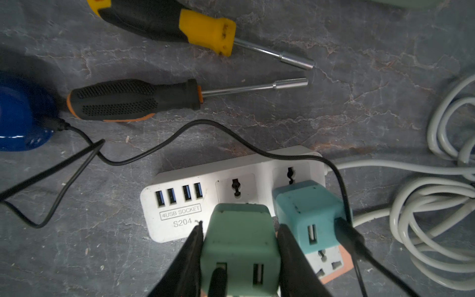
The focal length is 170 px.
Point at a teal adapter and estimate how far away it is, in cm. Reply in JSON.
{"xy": [307, 207], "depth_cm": 10.9}
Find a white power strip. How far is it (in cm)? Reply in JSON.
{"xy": [183, 194], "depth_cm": 13.8}
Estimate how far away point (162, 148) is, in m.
0.159
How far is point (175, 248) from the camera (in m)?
0.173
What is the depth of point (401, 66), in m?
0.177
